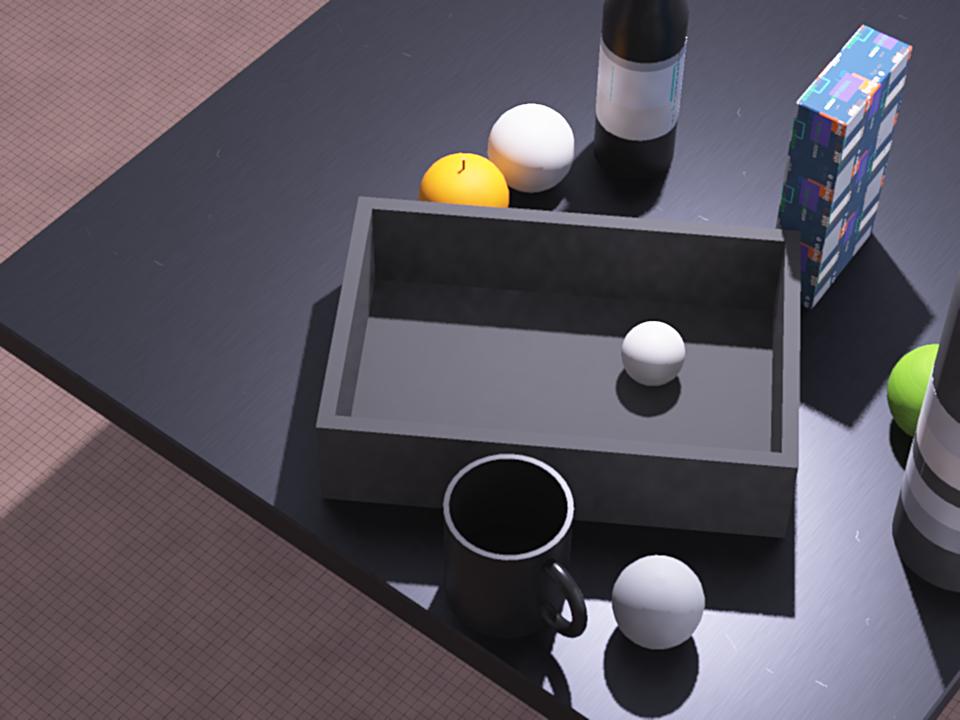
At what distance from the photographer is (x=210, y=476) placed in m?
1.46

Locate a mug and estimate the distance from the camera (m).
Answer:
[507, 524], 1.400 m

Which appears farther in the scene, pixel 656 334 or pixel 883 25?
pixel 883 25

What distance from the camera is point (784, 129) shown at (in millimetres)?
1652

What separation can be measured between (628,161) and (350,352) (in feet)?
0.95

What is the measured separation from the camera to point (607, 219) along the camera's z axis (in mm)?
1488

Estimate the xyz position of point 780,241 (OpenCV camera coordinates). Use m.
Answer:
(0.202, -0.080, 1.478)

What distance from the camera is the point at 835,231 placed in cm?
149.6

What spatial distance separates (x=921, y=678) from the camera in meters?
1.35

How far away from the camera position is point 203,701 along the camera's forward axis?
202.8cm

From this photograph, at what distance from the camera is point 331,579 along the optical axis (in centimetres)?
211.5

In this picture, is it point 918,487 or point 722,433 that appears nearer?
point 918,487

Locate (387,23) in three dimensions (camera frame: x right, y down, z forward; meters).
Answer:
(-0.072, -0.263, 1.723)

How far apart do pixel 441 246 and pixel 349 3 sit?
0.31 meters

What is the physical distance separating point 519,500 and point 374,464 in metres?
0.10

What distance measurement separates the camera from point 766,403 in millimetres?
1480

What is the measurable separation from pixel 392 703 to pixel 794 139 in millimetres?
803

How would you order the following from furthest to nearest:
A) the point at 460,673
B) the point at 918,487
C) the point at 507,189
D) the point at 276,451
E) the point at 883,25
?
1. the point at 460,673
2. the point at 883,25
3. the point at 507,189
4. the point at 276,451
5. the point at 918,487

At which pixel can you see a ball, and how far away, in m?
(657, 602), 1.320 m
